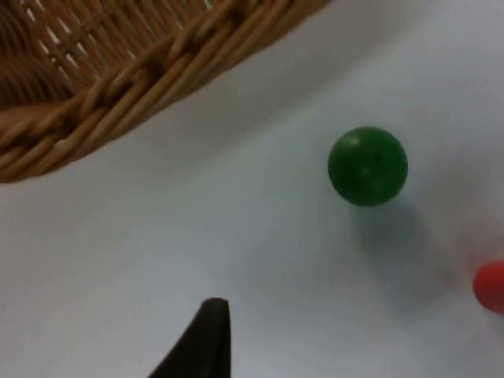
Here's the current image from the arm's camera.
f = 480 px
1. Where would you grab the basket at (90, 67), its right or left side, to pull it out toward the nearest side edge of the image?
Left
2. Panning which way, right or left, would be a mistake if you want the green ball centred in the shot?
Left
